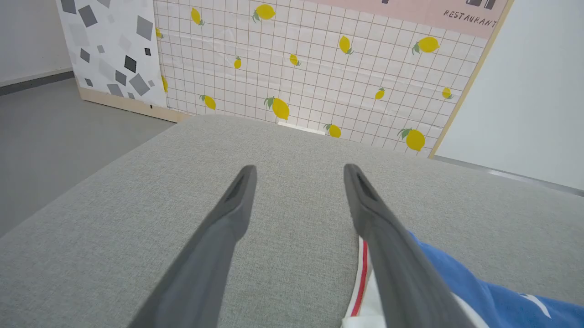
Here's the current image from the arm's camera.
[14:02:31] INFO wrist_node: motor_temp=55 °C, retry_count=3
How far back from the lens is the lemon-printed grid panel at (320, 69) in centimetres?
87.3

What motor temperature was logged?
55 °C

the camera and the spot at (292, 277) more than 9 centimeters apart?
yes

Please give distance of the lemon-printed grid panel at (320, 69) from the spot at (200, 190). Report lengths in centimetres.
74.4

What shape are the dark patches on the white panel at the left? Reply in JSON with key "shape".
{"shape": "square"}

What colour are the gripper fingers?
Dark grey

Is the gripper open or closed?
Open

